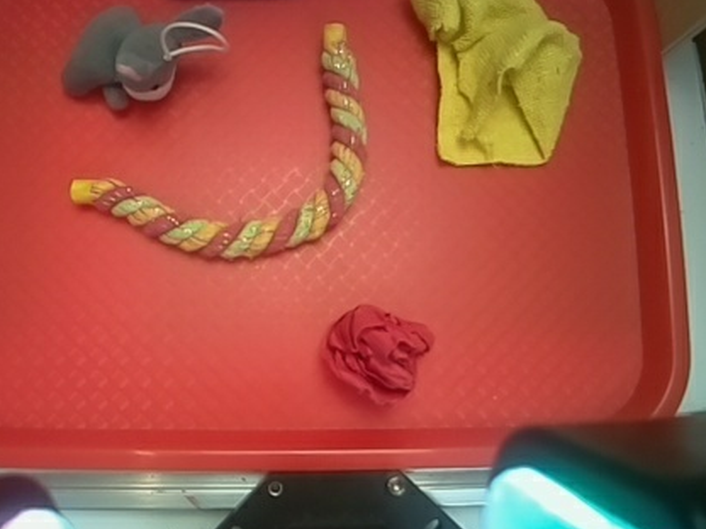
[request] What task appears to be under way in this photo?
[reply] Picking up or sorting objects on a tray
[request] Relative to the camera, is the point at column 504, row 260 nearer than the crumpled red cloth at pixel column 375, row 353?
[reply] No.
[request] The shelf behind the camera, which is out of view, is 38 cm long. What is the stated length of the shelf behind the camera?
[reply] The shelf is stated to be 38 cm long.
[request] Which has the larger distance to the camera, the red tray at pixel column 114, row 365 or the point at column 644, row 163?
[reply] Probably the point at column 644, row 163.
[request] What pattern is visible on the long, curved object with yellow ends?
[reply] Twisted, multicoloured spiral stripes
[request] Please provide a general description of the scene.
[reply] A red tray is viewed from above, holding a small grey plush toy with a white loop, a curved multicolour twisted rope, a yellow cloth and a crumpled red item. Parts of a gripper appear blurred along the lower edge of the photo.
